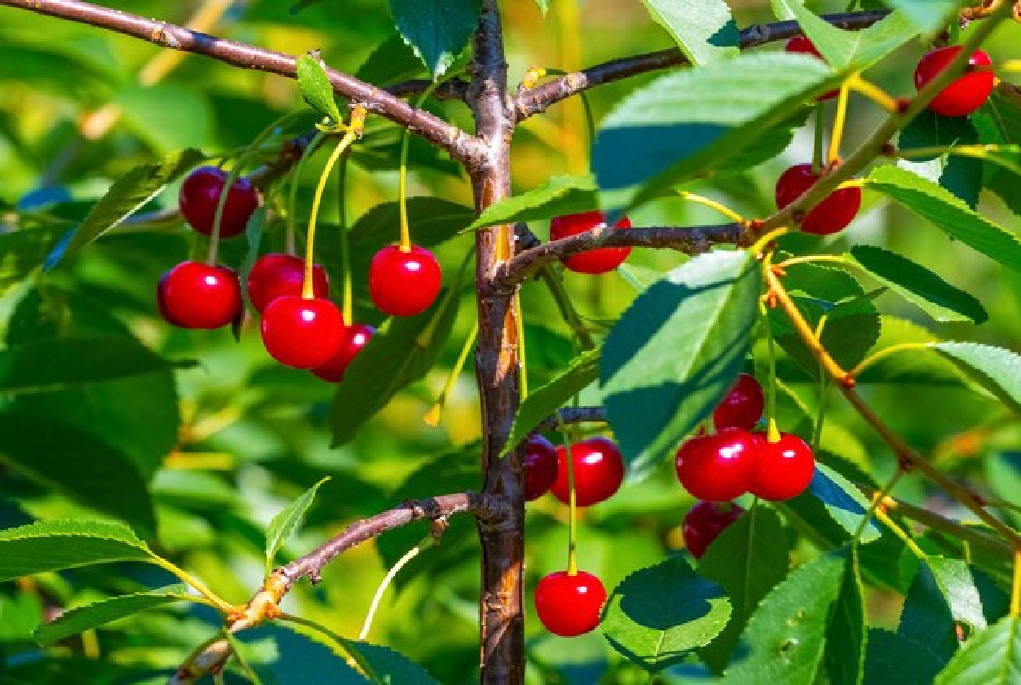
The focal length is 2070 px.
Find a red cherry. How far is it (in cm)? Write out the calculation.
Pixel: (824, 209)
Endpoints: (778, 178), (852, 220)
Size in pixels = √((852 - 778)² + (220 - 178)²) = 85 px
True size ≈ 1.9 cm
Distance = focal length · true size / size in pixels = 2070 · 1.9 / 85 = 46.3 cm
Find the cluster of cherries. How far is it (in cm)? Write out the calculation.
Pixel: (284, 284)
Endpoints: (183, 261), (424, 310)
Size in pixels = √((424 - 183)² + (310 - 261)²) = 246 px
True size ≈ 6.3 cm
Distance = focal length · true size / size in pixels = 2070 · 6.3 / 246 = 53.0 cm
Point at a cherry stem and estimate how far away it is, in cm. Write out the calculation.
Pixel: (317, 211)
Endpoints: (302, 297), (353, 116)
Size in pixels = √((353 - 302)² + (297 - 116)²) = 188 px
True size ≈ 4.7 cm
Distance = focal length · true size / size in pixels = 2070 · 4.7 / 188 = 51.8 cm
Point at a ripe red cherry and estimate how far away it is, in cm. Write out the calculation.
Pixel: (302, 331)
Endpoints: (263, 327), (343, 336)
Size in pixels = √((343 - 263)² + (336 - 327)²) = 81 px
True size ≈ 2.0 cm
Distance = focal length · true size / size in pixels = 2070 · 2.0 / 81 = 51.1 cm
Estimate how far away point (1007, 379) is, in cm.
42.4
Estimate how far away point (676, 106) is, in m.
0.38
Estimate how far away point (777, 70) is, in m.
0.39
